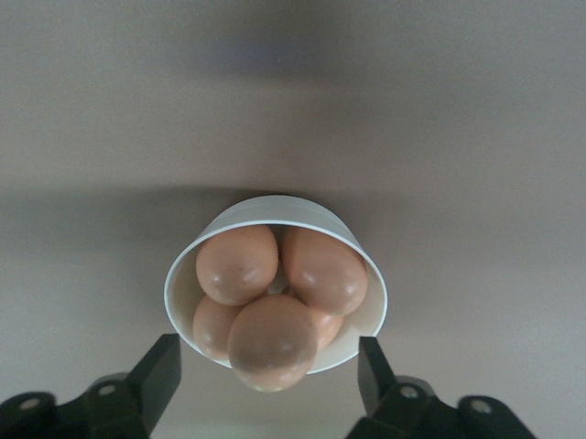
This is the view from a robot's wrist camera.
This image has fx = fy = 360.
Of point (145,208) and point (27,362), nearest the camera position is point (145,208).
From where the picture was taken, point (418,360) is about 28.6 cm away.
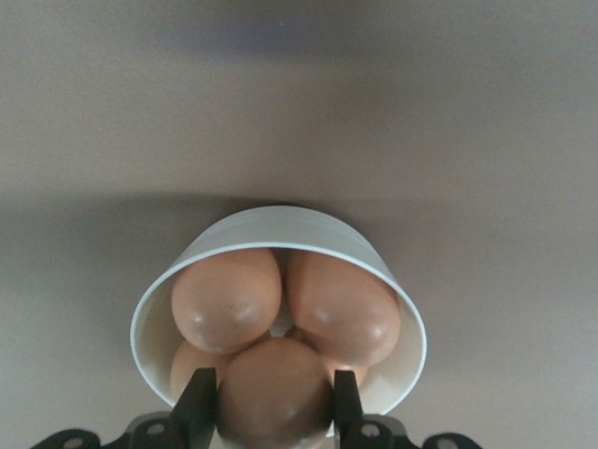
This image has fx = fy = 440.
Of point (34,188) and point (12,404), nearest the camera position is point (34,188).
From where the picture was taken, point (285,423) is about 13.6 cm away.
